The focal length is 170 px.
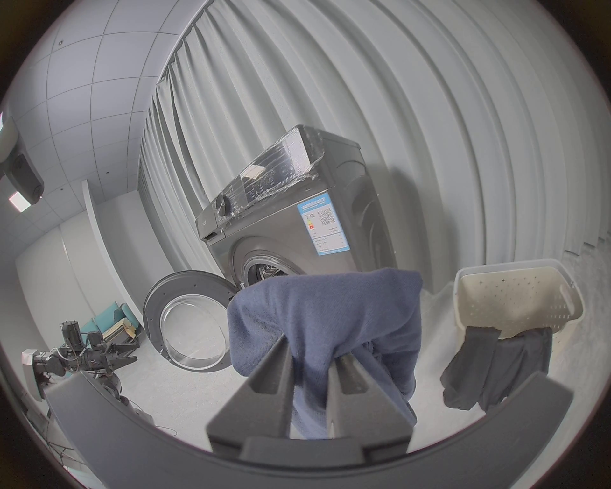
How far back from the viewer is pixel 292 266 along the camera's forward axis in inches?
16.10

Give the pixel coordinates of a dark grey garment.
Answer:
[495, 369]

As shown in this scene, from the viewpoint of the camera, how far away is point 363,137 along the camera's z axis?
0.65 metres

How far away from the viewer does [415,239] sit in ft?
2.42

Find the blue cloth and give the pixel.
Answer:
[331,312]

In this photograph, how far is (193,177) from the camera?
1273 millimetres

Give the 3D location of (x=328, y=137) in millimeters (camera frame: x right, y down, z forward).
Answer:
(51, -234, 324)

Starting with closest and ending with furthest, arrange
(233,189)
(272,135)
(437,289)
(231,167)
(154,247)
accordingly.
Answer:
1. (233,189)
2. (437,289)
3. (272,135)
4. (231,167)
5. (154,247)

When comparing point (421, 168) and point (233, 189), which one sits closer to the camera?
point (233, 189)

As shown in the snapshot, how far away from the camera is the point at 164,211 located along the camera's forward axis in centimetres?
163.1

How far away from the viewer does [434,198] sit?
2.008 ft

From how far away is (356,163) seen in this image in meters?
0.45

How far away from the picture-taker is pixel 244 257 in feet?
1.68

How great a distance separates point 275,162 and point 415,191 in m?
0.62

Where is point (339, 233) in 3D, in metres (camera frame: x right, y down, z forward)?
(0.060, -0.019, 0.293)

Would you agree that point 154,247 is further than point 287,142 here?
Yes

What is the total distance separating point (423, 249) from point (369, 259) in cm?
57.0

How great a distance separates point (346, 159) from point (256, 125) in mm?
824

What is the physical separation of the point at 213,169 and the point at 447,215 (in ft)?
5.19
